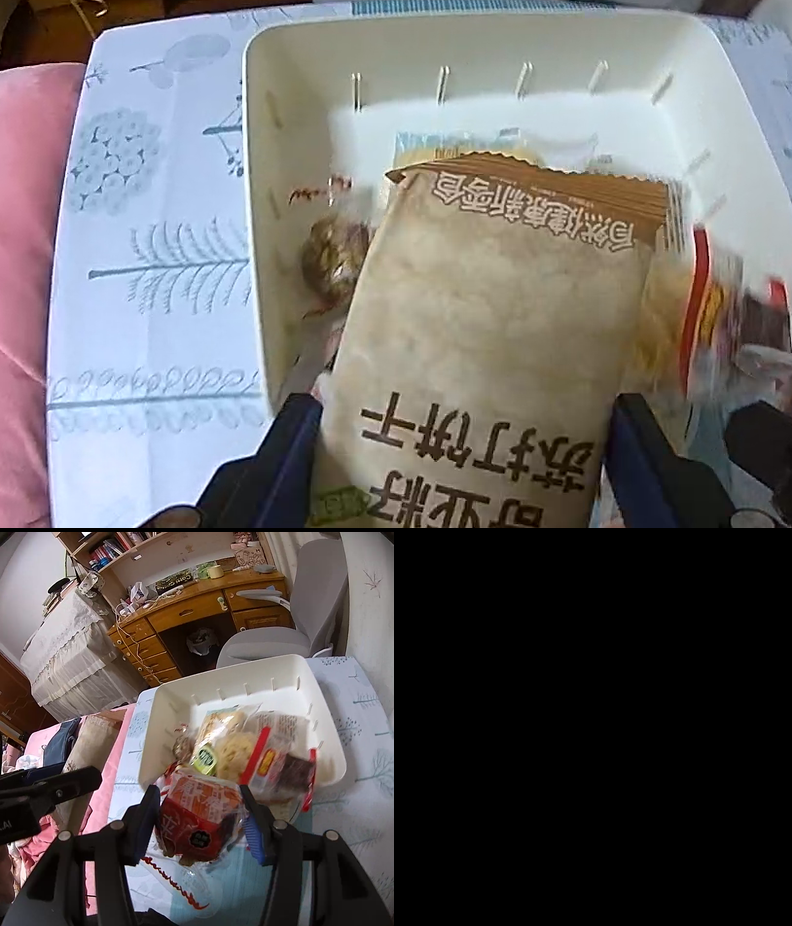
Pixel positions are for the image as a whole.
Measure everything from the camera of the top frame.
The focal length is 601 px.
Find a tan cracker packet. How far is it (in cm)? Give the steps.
Pixel: (475, 435)
Endpoints: (323, 396), (601, 477)
Span in pixels = sqrt((601 - 323)^2 + (477 - 396)^2) = 290 px
Actual span: about 5.6 cm
Depth = focal length * actual span / span in pixels = 601 * 5.6 / 290 = 11.6 cm
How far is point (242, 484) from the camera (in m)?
0.09
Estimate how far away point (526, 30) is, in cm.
37.1
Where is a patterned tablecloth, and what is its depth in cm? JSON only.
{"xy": [139, 222], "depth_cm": 36.1}
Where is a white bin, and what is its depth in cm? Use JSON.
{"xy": [733, 157], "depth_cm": 38.3}
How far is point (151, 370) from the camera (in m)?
0.33
